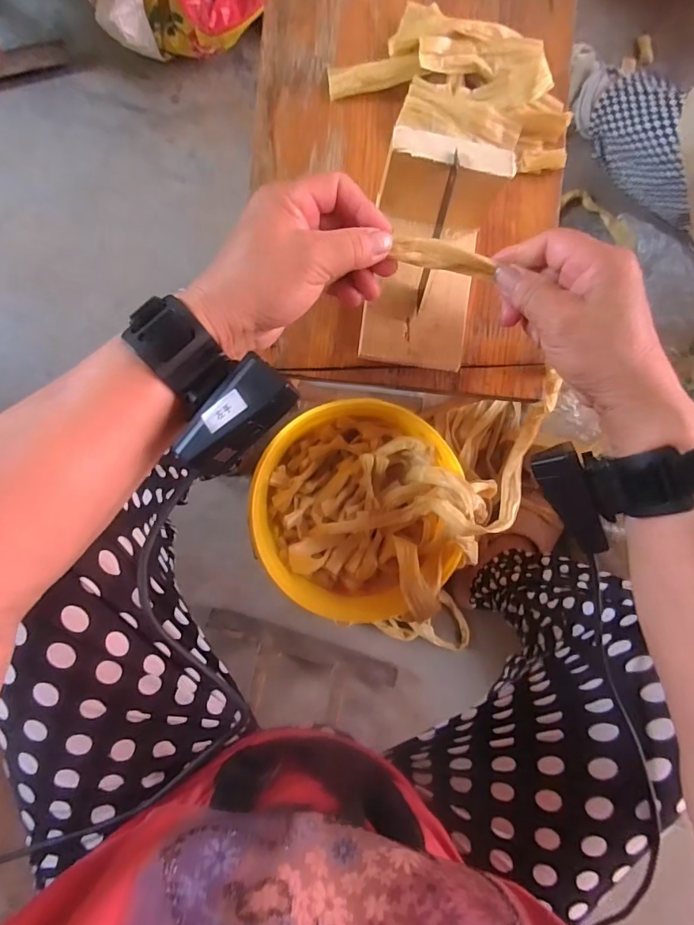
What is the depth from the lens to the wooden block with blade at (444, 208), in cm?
31.6
